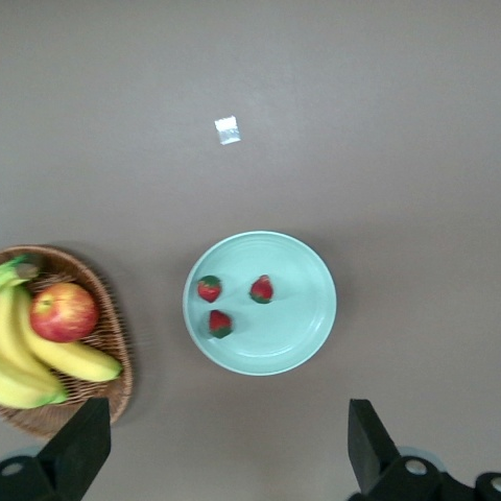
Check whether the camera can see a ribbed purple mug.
No.
